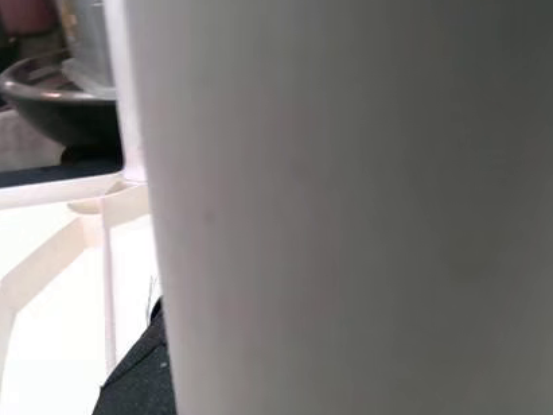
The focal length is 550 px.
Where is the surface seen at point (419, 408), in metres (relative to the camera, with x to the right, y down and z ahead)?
(0.014, 0.020, 0.054)

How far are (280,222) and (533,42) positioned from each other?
0.025 m

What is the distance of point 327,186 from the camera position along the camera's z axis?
0.047 m

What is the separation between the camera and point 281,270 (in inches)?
2.01

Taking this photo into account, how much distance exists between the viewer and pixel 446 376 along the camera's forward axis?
5.2cm

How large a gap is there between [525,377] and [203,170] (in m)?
0.037

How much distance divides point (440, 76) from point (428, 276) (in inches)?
0.69

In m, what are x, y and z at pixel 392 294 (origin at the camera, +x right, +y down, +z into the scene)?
(0.011, 0.008, 0.050)

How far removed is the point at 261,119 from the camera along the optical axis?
0.046 m

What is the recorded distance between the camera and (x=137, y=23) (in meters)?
0.048

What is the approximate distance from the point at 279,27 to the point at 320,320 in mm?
27

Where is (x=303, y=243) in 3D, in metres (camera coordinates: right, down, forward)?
(0.002, 0.003, 0.049)

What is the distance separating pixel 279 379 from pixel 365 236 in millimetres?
19

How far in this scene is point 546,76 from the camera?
41 millimetres

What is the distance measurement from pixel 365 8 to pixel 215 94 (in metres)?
0.014

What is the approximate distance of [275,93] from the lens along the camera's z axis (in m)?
0.045

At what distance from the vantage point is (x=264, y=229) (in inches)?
1.97

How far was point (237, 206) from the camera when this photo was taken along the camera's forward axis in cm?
5.0
